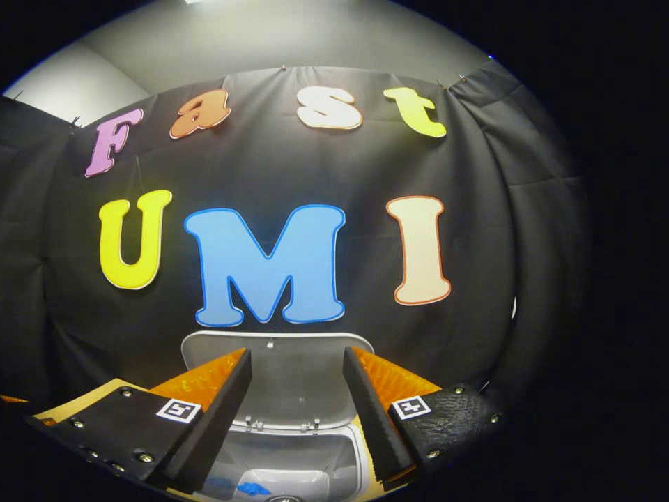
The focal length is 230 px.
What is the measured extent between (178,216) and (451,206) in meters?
0.667

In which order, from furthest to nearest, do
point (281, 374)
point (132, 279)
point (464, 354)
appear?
point (464, 354), point (132, 279), point (281, 374)

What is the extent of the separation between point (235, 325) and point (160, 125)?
26.96 inches

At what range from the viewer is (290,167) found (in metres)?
0.455

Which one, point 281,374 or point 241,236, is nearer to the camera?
point 281,374

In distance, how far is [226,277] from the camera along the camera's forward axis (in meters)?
0.406

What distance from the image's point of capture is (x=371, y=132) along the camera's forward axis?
49.8cm

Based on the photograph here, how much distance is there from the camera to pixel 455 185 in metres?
0.538

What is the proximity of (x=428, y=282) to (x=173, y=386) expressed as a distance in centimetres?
53.0

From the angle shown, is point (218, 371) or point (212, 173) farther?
point (212, 173)

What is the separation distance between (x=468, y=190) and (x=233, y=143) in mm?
638

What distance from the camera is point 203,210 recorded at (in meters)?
0.403

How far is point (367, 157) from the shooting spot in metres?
0.493

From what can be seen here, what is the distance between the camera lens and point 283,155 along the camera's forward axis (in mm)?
454

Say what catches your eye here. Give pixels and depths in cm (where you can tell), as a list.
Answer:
- bin (345, 446)
- raised lid (282, 376): 18.2 cm

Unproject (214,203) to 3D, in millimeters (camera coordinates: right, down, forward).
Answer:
(-248, -115, 412)

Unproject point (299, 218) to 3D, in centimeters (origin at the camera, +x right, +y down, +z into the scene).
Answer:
(-7.0, -7.5, 44.7)

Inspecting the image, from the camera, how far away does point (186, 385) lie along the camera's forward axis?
7.5cm
